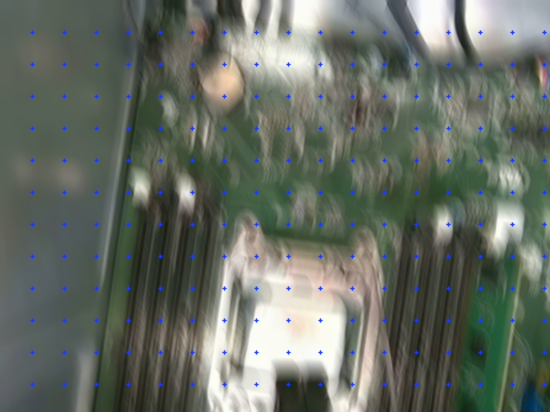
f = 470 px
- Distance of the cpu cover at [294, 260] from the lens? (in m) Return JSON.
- {"estimate_m": 0.218}
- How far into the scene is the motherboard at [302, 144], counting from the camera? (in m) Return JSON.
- {"estimate_m": 0.225}
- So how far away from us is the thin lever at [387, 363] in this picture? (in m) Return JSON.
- {"estimate_m": 0.220}
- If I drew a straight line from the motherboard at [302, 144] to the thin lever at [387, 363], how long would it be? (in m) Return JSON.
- {"estimate_m": 0.112}
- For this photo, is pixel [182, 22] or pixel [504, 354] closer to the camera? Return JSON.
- {"estimate": "pixel [504, 354]"}
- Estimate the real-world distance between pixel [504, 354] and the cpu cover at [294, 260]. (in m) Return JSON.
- {"estimate_m": 0.096}
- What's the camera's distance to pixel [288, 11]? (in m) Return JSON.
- {"estimate_m": 0.241}
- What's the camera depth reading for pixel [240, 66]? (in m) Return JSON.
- {"estimate_m": 0.226}
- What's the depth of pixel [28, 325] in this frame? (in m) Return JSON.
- {"estimate_m": 0.156}
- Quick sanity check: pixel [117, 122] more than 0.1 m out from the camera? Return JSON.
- {"estimate": true}
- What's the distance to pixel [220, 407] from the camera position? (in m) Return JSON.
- {"estimate_m": 0.220}
